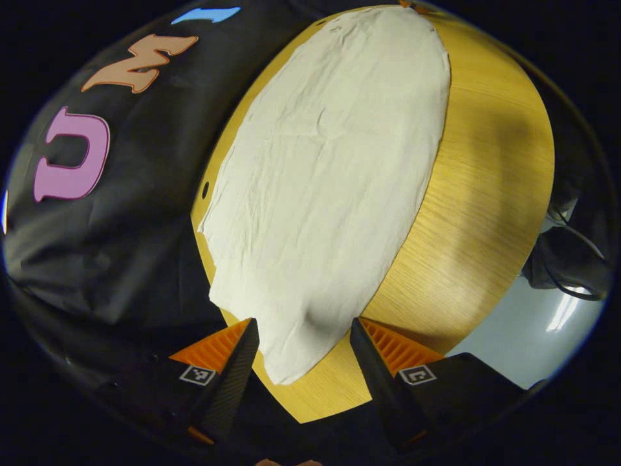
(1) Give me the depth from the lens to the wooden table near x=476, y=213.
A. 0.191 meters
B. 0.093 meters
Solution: B
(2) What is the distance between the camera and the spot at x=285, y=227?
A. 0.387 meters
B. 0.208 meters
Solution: B
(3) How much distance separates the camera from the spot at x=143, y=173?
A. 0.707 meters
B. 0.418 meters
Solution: B
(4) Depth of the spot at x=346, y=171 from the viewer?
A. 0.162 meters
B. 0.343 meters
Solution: A
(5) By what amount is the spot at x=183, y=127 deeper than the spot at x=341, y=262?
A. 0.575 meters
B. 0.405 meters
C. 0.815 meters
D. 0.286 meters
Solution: D
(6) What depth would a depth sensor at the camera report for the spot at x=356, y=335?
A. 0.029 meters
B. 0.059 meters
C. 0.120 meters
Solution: C
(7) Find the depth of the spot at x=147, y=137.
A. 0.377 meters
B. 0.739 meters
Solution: A
